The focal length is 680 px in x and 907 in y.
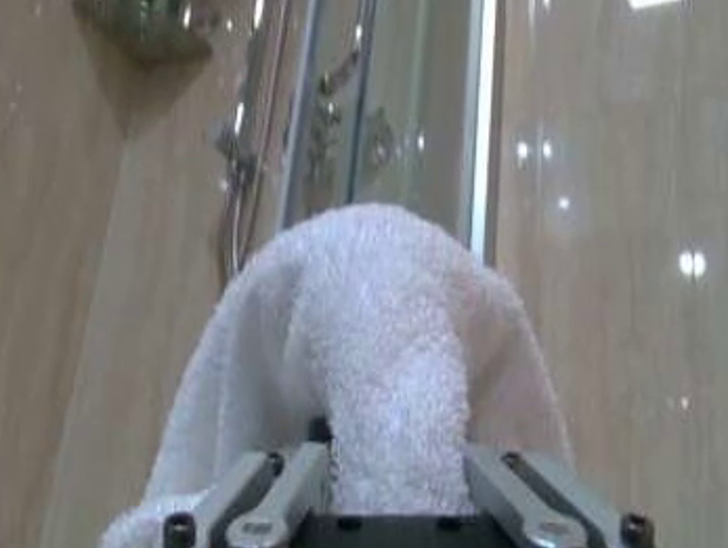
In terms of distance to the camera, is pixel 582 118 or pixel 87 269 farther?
pixel 87 269

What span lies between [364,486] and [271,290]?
0.194 feet

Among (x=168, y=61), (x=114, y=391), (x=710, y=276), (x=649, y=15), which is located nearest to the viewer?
(x=710, y=276)

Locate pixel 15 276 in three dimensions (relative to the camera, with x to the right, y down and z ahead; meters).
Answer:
(-0.641, 0.002, 1.235)

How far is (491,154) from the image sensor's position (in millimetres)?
1046

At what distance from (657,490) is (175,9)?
1.112 m

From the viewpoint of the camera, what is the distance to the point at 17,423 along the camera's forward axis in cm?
123.0

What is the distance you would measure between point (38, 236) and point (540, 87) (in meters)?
0.936

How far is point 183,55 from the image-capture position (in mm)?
1417

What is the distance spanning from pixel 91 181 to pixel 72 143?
0.069m

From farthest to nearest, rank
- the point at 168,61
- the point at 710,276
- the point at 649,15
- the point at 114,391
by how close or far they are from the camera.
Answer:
1. the point at 168,61
2. the point at 114,391
3. the point at 649,15
4. the point at 710,276

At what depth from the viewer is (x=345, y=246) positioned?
194 millimetres

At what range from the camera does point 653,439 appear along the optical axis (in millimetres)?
847

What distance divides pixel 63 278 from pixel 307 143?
84.0 cm

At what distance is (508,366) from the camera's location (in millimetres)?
201

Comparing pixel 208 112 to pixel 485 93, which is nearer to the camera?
pixel 485 93

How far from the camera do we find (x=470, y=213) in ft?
3.298

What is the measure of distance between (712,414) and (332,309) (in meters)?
0.778

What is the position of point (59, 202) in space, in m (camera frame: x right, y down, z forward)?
(-0.599, -0.106, 1.319)

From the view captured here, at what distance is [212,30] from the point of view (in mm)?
1399

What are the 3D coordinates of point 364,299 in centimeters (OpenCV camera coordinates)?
(0.0, 0.5, 18.4)

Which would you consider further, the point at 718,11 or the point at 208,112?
the point at 208,112

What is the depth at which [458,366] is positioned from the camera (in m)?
0.179
